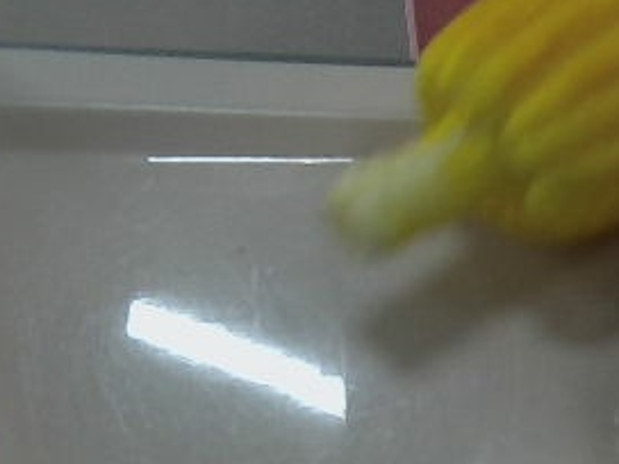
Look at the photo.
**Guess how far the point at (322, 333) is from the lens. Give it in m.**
0.220

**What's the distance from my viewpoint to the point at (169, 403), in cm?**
21.6

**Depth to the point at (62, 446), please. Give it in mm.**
214

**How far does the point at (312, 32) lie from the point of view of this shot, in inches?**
22.1

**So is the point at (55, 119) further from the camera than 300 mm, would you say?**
no

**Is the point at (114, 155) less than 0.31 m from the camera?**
yes

